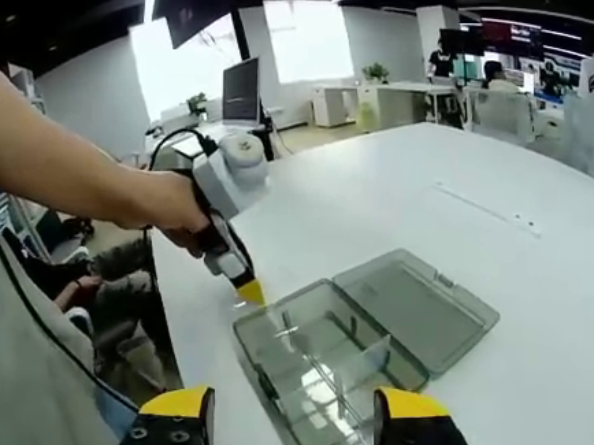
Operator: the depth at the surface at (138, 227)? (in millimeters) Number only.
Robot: 264
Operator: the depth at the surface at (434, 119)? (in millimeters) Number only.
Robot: 3718
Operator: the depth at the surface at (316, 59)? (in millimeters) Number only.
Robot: 4479
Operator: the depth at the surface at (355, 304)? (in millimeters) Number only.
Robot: 282
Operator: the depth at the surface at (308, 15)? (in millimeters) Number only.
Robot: 4116
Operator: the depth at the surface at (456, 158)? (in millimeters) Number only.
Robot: 747
